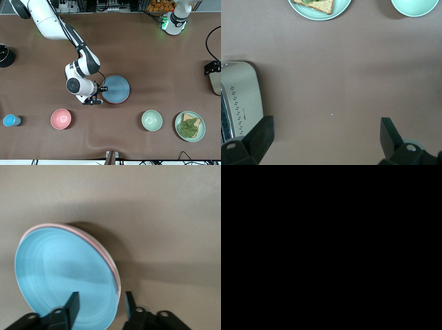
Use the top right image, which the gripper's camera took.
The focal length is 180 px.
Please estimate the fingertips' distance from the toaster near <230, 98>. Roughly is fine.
0.36 m
